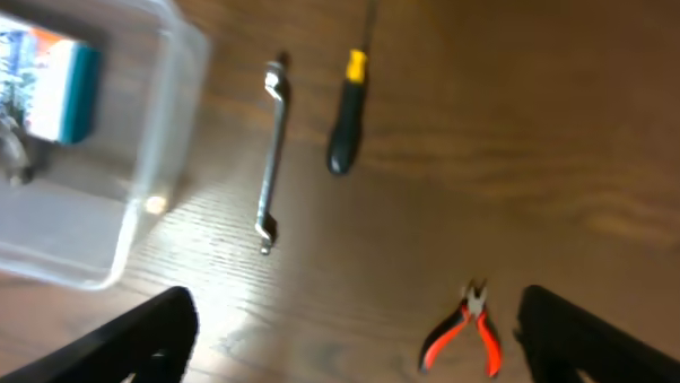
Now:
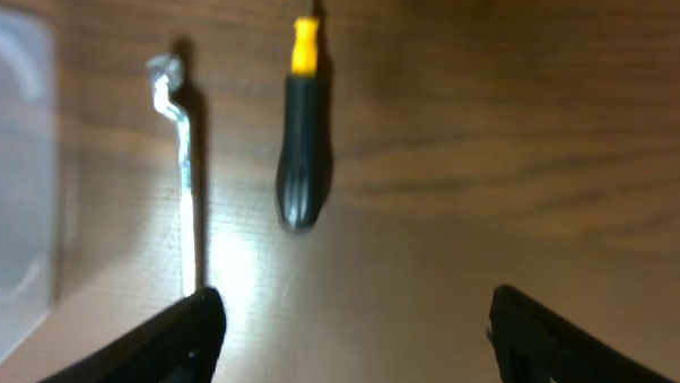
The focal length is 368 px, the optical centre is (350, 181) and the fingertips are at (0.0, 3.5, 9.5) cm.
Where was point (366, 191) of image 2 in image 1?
[379, 157]
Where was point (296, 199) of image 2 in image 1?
[339, 157]
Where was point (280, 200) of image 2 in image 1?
[329, 156]
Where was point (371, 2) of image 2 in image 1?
[394, 47]
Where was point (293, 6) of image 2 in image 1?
[349, 42]
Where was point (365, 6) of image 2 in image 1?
[391, 48]
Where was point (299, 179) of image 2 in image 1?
[343, 144]
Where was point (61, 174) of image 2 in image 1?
[195, 126]
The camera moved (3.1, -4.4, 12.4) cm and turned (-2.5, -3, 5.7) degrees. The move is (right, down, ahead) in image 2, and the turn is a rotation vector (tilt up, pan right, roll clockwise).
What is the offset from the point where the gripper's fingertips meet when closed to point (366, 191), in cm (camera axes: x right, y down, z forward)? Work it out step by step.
In image 1: (379, 157)
Lens distortion: small
Without the rotation = (379, 157) rotated by (2.5, 3, -5.7) degrees = (395, 137)
Shift in y = 137 - 191 = -54 px
Pixels from centre = 137 - 181 = -44 px
Depth = (focal length × move down - pixels from centre × move ahead) / shift = (368 × (-4.4) - (-44) × 12.4) / (-54) = (-1619.2 - (-545.6)) / (-54) = -1073.6 / (-54) = 19.9 cm
Right of the camera = (x - centre x) × depth / focal length = (366 - 350) × 19.9 / 368 = 0.9 cm
Down from the camera = (y - centre y) × depth / focal length = (191 - 181) × 19.9 / 368 = 0.5 cm
Offset = (right, down, depth) - fingertips = (0.9, 0.5, 19.9) - (0.0, 3.5, 9.5) = (0.9, -3.0, 10.4) cm
Would closing now pinch that exact spot? no
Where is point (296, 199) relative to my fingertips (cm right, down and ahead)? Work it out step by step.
In image 1: (339, 157)
Lens distortion: small
Without the rotation = (339, 157) rotated by (2.5, 3, -5.7) degrees = (355, 141)
Shift in x = 355 - 296 = 59 px
Pixels from centre = 355 - 350 = 5 px
Depth = (focal length × move right - pixels from centre × move ahead) / shift = (368 × 3.1 - 5 × 12.4) / 59 = (1140.8 - 62) / 59 = 1078.8 / 59 = 18.3 cm
Right of the camera = (x - centre x) × depth / focal length = (296 - 350) × 18.3 / 368 = -2.7 cm
Down from the camera = (y - centre y) × depth / focal length = (199 - 181) × 18.3 / 368 = 0.9 cm
Offset = (right, down, depth) - fingertips = (-2.7, 0.9, 18.3) - (0.0, 3.5, 9.5) = (-2.7, -2.6, 8.8) cm
Would closing now pinch that exact spot? no
